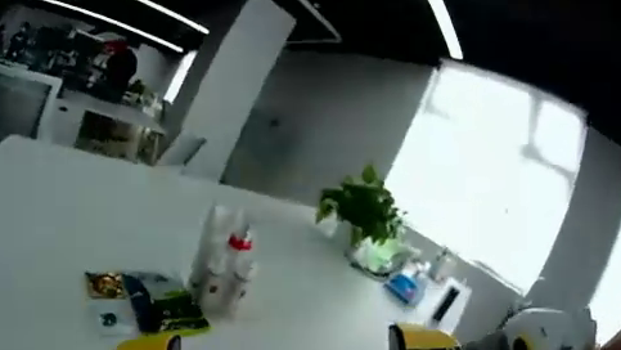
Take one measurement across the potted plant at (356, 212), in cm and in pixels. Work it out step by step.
Physical size ≈ 28.5 cm
Opposite edges: (341, 184), (373, 242)
Apparent size = √((373 - 341)² + (242 - 184)²) = 66 px
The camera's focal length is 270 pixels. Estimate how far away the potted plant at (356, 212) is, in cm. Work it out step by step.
Distance = focal length × physical size / apparent size = 270 × 28.5 / 66 = 116.6 cm
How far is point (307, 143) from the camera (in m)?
3.220
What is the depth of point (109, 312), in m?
0.311
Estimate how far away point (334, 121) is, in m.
3.031
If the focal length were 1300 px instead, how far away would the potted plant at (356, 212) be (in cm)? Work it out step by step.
Distance = focal length × physical size / apparent size = 1300 × 28.5 / 66 = 561.4 cm
